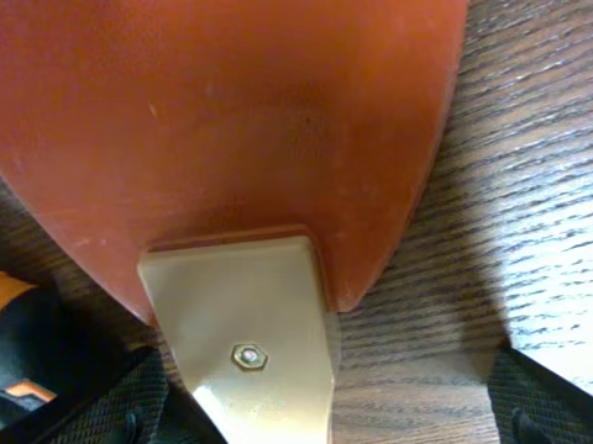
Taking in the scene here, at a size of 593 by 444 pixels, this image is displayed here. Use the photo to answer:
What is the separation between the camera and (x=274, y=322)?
0.255 ft

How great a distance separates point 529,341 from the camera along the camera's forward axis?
0.089 meters

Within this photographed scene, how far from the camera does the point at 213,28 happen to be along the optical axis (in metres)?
0.067

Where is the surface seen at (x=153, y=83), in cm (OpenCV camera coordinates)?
(-2.5, -2.5, 7.2)

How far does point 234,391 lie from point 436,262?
0.052 meters

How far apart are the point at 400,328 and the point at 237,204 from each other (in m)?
0.049

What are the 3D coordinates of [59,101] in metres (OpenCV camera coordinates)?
(-0.044, -0.023, 0.077)

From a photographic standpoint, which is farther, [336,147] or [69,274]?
[69,274]

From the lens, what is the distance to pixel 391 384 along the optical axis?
10.1 cm

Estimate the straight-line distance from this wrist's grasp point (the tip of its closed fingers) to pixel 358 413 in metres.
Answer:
0.024

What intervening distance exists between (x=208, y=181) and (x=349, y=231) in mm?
28

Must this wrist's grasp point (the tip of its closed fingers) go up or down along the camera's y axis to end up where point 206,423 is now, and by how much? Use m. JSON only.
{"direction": "down", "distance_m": 0.023}

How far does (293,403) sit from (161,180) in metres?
0.054

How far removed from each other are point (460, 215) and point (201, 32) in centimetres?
6.0

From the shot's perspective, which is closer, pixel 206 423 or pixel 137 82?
pixel 137 82

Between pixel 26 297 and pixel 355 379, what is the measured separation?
0.083m

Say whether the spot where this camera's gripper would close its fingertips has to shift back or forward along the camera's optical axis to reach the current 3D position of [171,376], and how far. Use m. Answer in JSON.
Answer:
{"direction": "forward", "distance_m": 0.018}

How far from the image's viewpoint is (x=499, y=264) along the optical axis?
0.083 meters

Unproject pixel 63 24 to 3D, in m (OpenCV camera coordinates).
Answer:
(-0.041, -0.035, 0.074)

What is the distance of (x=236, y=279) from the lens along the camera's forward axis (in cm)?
7.5

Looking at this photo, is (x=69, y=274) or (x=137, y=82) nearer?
(x=137, y=82)

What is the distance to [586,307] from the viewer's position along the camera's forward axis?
3.30 inches

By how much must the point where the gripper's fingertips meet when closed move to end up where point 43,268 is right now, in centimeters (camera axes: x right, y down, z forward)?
(-7.0, -2.3, 1.1)

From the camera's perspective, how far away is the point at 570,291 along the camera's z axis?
0.083 m

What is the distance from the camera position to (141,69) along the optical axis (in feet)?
0.237
